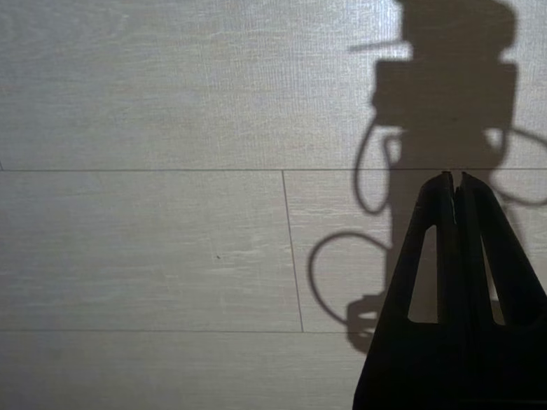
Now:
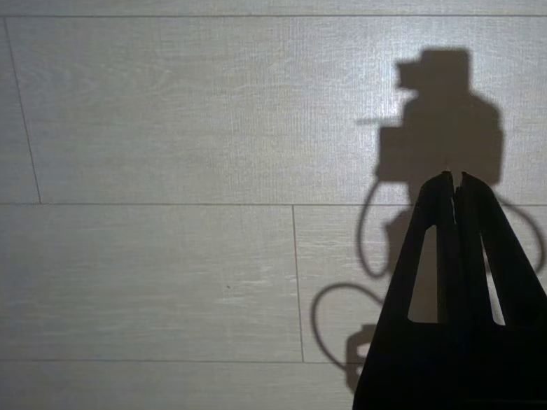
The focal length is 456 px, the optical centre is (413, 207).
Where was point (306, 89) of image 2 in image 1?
[290, 37]
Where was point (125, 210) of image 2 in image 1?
[97, 177]
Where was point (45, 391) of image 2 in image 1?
[41, 359]
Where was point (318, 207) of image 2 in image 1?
[310, 172]
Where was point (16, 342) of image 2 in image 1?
[3, 313]
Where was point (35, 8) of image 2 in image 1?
out of view
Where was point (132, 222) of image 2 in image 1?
[107, 189]
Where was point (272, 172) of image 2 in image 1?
[256, 134]
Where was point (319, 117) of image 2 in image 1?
[307, 70]
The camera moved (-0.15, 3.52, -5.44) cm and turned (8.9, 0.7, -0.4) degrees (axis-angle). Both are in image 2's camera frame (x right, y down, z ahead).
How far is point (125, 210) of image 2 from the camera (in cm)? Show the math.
Match in image 1: (97, 177)
Lens distortion: small
Corrected for the turn = (97, 177) rotated by (-8.9, -0.7, 0.4) degrees = (88, 246)
Disparity in x = 88 − 125 = -37 px
Pixels from centre = 88 − 413 = -325 px
Depth = (focal length × move right − pixels from centre × move ahead) / disparity = (456 × (-0.15) − (-325) × (-5.44)) / (-37) = (-68.4 − 1768) / (-37) = -1836.4 / (-37) = 49.6 cm
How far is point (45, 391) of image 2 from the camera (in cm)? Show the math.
Match in image 1: (41, 359)
Lens distortion: small
Corrected for the turn = (41, 359) rotated by (-8.9, -0.7, 0.4) degrees = (4, 442)
Disparity in y = 442 − 391 = 51 px
Pixels from centre = 442 − 207 = 235 px
Depth = (focal length × move down − pixels from centre × move ahead) / disparity = (456 × 3.52 − 235 × (-5.44)) / 51 = (1605.12 − (-1278.4)) / 51 = 2883.52 / 51 = 56.5 cm
